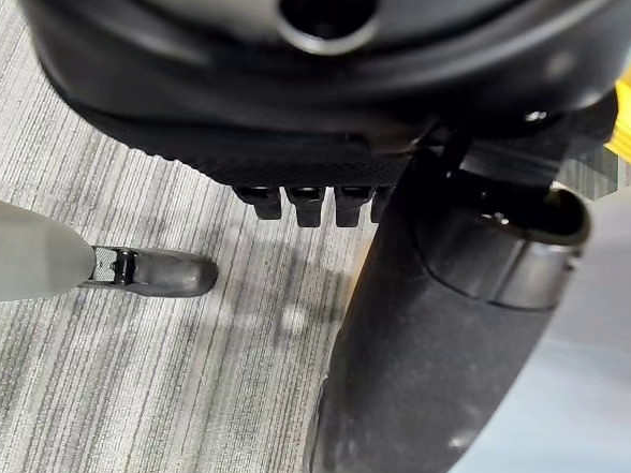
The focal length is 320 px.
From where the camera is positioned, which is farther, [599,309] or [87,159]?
[87,159]

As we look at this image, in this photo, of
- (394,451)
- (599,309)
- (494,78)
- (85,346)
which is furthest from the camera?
(85,346)

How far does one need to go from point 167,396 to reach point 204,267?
0.618 ft

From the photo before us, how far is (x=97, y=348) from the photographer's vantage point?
1.540 ft

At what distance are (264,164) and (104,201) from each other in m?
0.509

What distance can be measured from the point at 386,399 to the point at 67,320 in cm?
53.9

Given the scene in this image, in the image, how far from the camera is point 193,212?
519 mm

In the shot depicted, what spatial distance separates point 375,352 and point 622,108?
0.738 meters

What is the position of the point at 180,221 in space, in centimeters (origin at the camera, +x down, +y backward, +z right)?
(-2.3, -51.3, -20.4)

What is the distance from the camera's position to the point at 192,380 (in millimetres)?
481

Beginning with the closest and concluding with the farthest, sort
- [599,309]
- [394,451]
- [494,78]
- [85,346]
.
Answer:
1. [494,78]
2. [394,451]
3. [599,309]
4. [85,346]

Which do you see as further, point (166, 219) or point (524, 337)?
point (166, 219)

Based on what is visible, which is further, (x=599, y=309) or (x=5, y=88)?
(x=5, y=88)

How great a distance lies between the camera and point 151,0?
44 millimetres

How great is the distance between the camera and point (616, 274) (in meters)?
0.172

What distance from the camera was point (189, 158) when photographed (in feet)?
0.244

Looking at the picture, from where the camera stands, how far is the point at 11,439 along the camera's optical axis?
0.435 metres

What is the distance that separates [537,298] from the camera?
0.187ft

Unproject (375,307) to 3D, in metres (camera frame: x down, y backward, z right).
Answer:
(0.016, -0.071, 0.013)

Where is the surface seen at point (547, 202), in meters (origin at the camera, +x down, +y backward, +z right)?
(-0.006, -0.058, 0.043)

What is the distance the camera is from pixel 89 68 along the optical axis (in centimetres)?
5.2

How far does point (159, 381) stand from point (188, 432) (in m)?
0.084

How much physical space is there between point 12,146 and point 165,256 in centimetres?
27.3
